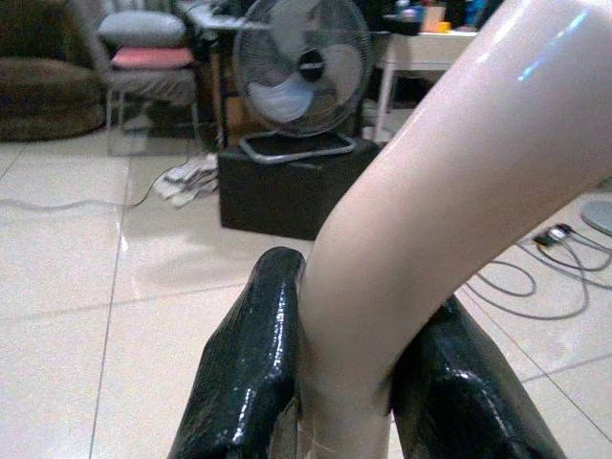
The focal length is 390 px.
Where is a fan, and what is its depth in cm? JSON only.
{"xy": [300, 50], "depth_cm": 112.8}
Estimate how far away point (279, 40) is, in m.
1.100
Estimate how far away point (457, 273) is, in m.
0.061
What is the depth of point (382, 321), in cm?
6.1
